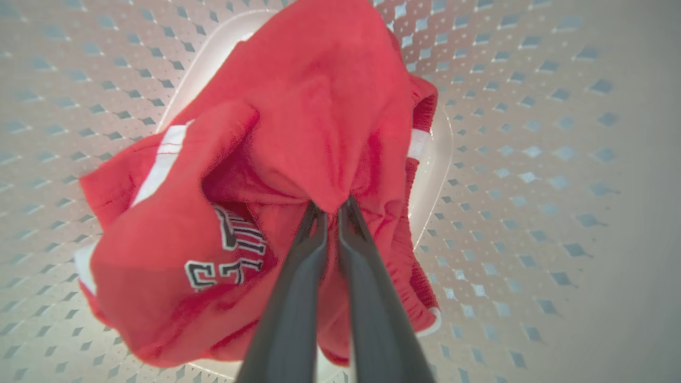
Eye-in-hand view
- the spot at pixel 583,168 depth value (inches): 3.7
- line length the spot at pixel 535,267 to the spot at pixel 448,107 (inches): 3.8
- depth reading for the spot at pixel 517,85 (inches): 4.3
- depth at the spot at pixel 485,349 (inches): 4.4
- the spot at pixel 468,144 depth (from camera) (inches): 6.0
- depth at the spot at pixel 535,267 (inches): 4.1
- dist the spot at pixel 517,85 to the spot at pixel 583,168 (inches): 1.7
